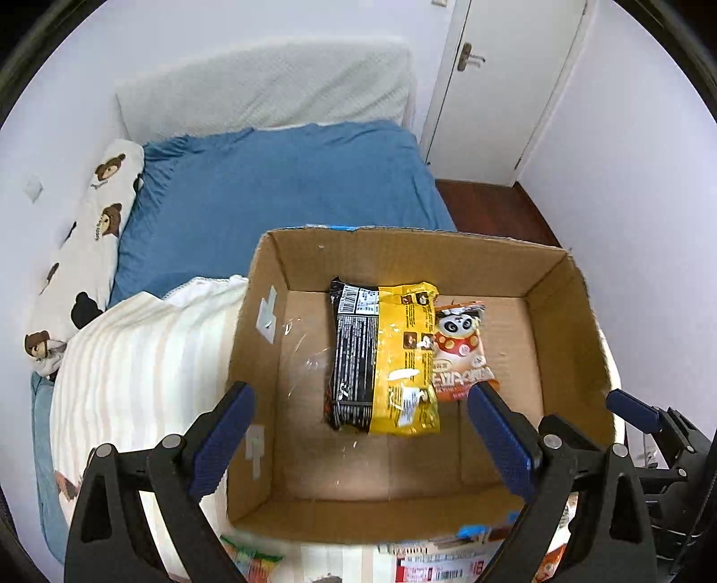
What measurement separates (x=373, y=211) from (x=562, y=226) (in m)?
1.481

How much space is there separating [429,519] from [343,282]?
243mm

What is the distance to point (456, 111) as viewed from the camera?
126.3cm

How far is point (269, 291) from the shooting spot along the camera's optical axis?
0.247m

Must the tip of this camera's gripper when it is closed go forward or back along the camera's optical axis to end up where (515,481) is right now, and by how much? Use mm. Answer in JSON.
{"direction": "back", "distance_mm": 67}

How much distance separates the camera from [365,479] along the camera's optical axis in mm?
230

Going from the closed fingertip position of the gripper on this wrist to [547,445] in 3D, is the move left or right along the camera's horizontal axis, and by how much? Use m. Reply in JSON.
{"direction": "right", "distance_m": 0.057}

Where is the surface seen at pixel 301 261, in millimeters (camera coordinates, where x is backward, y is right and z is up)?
(-264, -59, 44)

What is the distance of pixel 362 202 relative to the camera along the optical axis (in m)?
0.973

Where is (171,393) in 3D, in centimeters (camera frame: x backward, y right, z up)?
(-23.7, -20.8, -9.5)

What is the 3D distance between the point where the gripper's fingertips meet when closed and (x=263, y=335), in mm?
136

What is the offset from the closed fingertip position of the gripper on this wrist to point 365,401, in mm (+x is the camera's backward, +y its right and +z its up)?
(-104, 4, -50)

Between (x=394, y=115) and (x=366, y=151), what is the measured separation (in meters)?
0.387

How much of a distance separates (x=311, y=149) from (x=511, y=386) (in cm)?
118.8

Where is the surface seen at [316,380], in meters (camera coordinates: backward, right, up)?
(-0.269, -0.046, -0.076)

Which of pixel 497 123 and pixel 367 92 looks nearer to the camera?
pixel 367 92

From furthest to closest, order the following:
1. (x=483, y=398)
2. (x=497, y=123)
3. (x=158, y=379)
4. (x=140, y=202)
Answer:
(x=497, y=123)
(x=140, y=202)
(x=158, y=379)
(x=483, y=398)

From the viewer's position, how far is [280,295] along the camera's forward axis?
27.7 centimetres

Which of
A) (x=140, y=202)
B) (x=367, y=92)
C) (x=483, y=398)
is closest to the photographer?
(x=483, y=398)

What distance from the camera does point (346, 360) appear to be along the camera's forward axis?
0.249 m

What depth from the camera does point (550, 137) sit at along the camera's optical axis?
4.370 feet

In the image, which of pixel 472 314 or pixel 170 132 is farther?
pixel 170 132

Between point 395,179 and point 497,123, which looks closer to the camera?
point 395,179

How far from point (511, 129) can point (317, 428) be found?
6.636 ft

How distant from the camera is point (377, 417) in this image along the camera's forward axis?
0.232 meters

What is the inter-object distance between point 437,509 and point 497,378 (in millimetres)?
160

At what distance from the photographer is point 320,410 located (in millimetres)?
255
